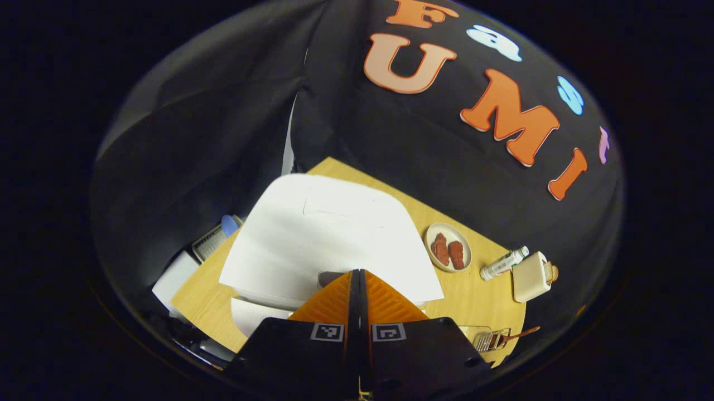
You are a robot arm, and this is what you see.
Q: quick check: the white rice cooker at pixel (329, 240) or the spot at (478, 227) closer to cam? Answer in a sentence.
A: Comparing the white rice cooker at pixel (329, 240) with the spot at (478, 227), the nearer to the camera is the white rice cooker at pixel (329, 240).
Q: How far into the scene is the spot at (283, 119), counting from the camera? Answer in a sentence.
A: From the viewpoint of this photo, the spot at (283, 119) is 74.8cm away.
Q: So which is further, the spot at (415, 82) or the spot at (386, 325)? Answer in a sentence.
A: Between the spot at (415, 82) and the spot at (386, 325), the object deeper in the scene is the spot at (415, 82).
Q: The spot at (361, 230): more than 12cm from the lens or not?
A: yep
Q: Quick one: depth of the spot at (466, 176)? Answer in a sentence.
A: Along the camera's viewing axis, the spot at (466, 176) is 57.0cm out.
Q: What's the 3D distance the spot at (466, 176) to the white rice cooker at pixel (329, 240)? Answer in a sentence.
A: The estimated distance from the white rice cooker at pixel (329, 240) to the spot at (466, 176) is 60.0cm.
